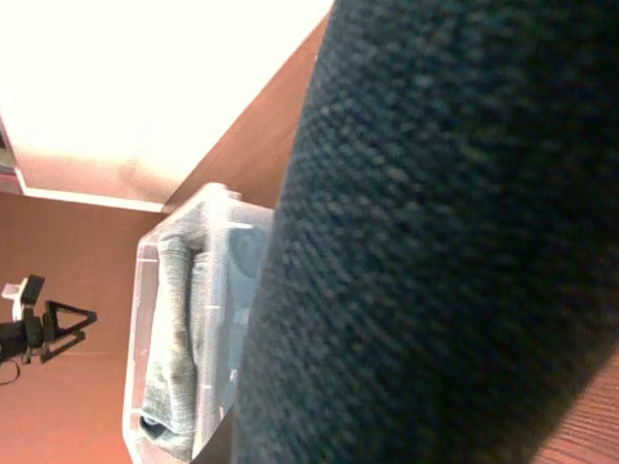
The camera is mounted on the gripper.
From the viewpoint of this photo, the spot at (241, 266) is 30.4cm away.
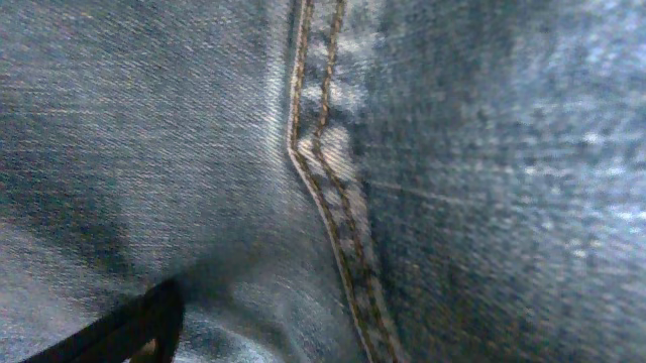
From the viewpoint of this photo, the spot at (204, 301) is 9.8cm away.
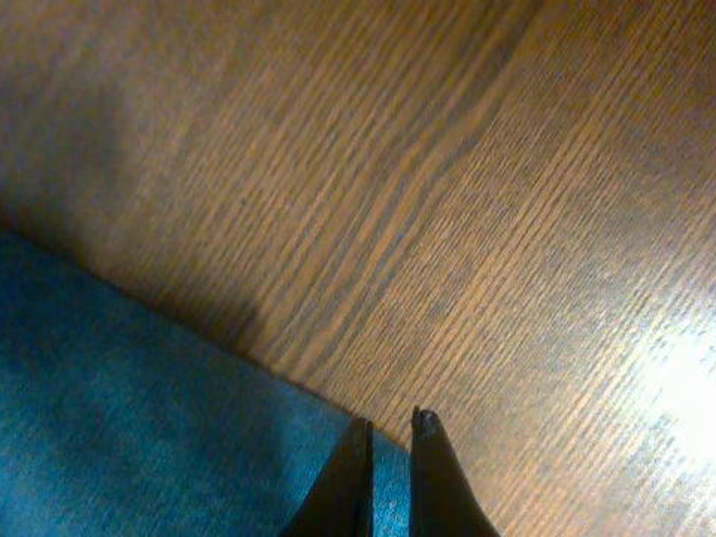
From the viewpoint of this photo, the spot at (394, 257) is 17.2cm away.
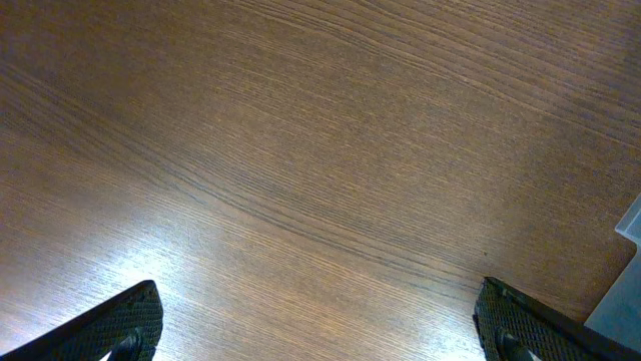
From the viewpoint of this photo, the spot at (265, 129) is 27.7cm away.
